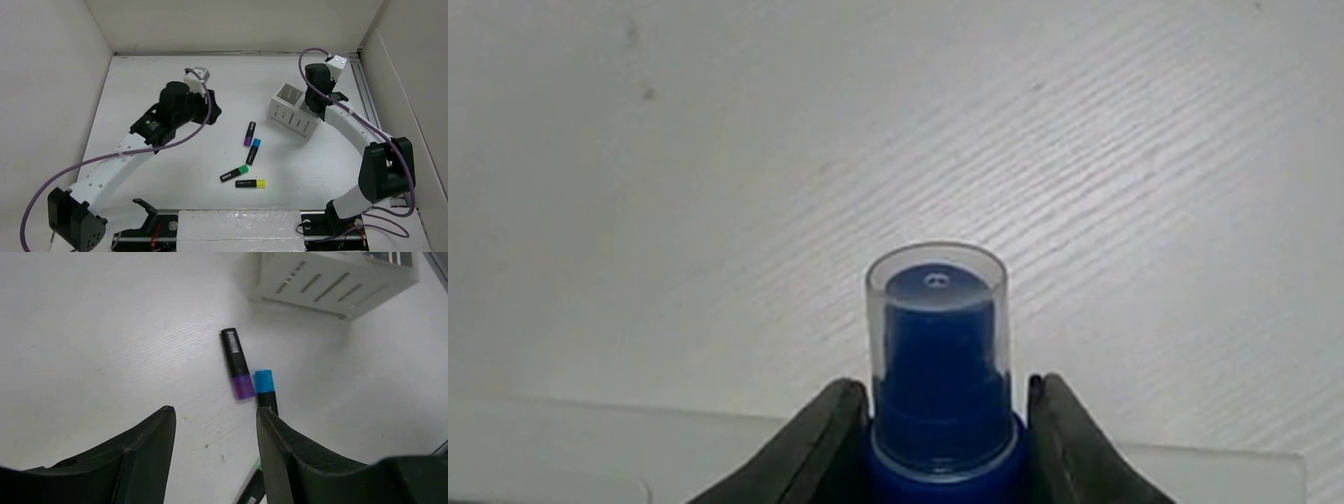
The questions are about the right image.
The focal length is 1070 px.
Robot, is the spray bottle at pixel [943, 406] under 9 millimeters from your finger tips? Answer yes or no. no
